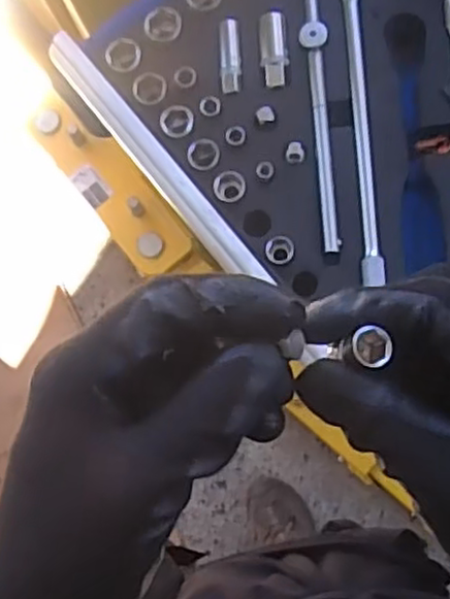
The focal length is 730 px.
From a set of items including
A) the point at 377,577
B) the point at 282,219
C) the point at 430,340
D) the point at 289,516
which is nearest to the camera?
the point at 430,340

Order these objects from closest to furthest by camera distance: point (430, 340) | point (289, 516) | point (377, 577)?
point (430, 340) → point (377, 577) → point (289, 516)

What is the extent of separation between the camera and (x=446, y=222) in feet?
1.942

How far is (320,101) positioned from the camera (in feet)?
2.045

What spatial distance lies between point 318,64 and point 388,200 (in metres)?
0.133

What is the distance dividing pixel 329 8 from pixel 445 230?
21.6 cm

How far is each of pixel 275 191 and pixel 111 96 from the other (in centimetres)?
15.6

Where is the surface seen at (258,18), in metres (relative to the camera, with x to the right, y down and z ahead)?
(0.029, -0.240, 0.644)

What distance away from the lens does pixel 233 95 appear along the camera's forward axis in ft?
2.073

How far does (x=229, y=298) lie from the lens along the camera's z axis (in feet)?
0.834

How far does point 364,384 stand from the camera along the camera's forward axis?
0.269 metres

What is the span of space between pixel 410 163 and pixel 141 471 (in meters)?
0.438

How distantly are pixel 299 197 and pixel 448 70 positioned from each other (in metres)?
0.163

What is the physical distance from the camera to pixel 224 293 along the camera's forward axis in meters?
0.255

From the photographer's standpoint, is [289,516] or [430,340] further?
[289,516]

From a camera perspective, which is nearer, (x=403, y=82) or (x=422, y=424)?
(x=422, y=424)

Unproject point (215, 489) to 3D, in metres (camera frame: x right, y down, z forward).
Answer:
(-0.019, 0.378, 1.427)

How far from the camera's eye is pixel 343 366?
0.272m

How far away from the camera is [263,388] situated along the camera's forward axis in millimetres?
255

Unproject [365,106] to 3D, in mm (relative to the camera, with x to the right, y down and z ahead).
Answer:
(118, -160, 619)

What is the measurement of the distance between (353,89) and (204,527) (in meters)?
1.017

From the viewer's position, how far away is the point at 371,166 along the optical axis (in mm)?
607

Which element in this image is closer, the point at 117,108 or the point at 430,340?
the point at 430,340
